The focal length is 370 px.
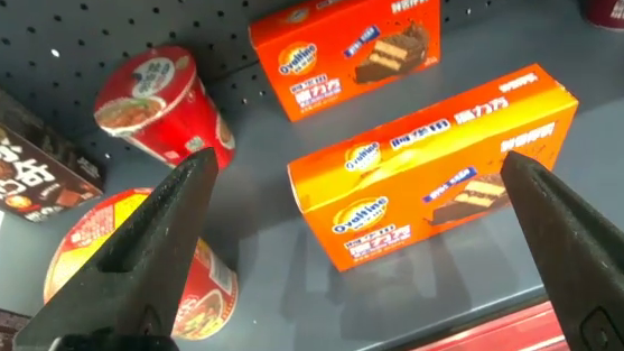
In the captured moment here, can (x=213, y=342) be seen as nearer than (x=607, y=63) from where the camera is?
Yes

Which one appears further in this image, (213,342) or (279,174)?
(279,174)

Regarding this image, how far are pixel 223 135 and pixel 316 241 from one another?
0.150 metres

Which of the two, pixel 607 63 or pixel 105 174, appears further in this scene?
pixel 105 174

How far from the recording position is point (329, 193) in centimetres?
21.8

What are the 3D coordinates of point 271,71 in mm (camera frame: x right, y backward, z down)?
(-37, -353, -98)

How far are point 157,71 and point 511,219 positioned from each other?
0.325 m

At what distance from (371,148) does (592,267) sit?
0.154 metres

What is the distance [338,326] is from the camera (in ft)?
0.896

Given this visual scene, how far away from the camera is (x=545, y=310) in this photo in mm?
243

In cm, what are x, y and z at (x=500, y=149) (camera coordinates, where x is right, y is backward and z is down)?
(11.7, -22.3, -1.6)

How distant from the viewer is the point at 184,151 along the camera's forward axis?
0.348 metres

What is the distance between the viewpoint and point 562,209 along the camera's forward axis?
0.298 feet

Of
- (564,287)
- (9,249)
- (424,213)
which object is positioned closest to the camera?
(564,287)

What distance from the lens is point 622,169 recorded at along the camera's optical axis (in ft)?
0.912

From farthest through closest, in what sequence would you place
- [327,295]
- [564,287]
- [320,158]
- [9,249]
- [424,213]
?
[9,249] → [327,295] → [424,213] → [320,158] → [564,287]

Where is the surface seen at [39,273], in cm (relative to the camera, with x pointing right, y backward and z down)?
(-28.3, -39.4, 10.2)

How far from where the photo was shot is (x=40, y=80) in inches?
14.03

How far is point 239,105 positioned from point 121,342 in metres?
0.389

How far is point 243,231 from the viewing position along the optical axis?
34.5 cm

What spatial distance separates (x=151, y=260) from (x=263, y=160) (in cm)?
31.0

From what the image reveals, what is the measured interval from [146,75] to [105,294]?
31.0 centimetres

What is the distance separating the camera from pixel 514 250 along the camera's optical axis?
0.876 ft
